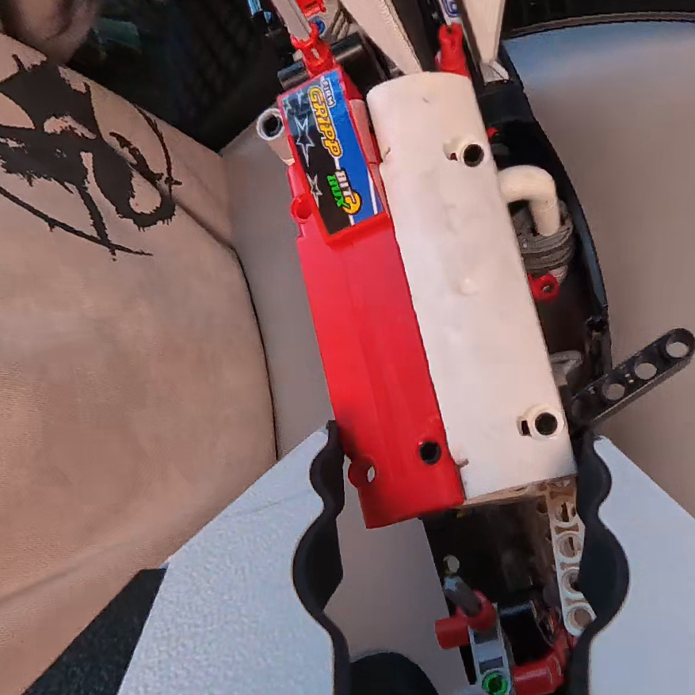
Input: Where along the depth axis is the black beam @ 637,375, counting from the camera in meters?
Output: Approximately 0.133 meters.
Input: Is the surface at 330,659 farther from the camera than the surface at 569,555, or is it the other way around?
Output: The surface at 569,555.
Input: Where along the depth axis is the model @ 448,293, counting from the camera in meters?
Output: Approximately 0.141 meters.
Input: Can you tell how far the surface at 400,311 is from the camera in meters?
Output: Approximately 0.144 meters.
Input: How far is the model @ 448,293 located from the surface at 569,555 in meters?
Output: Approximately 0.063 meters.
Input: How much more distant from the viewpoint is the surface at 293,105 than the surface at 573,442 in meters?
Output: Approximately 0.025 meters.
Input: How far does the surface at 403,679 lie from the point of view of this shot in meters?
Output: Approximately 0.281 meters.
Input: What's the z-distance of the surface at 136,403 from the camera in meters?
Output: Approximately 0.389 meters.
